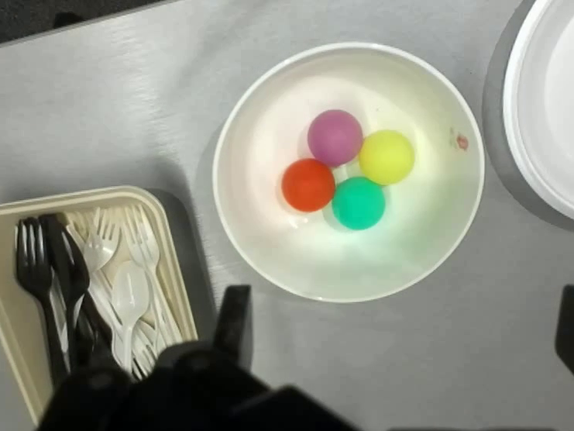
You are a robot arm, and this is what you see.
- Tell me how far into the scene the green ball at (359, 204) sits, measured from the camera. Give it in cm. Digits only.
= 42.3
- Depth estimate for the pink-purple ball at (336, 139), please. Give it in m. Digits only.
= 0.404
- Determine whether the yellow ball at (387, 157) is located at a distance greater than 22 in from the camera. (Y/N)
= N
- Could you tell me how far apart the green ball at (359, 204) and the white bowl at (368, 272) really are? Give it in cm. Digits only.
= 5.3
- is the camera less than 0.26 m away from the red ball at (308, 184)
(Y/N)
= N
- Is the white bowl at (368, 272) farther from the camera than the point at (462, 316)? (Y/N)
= N
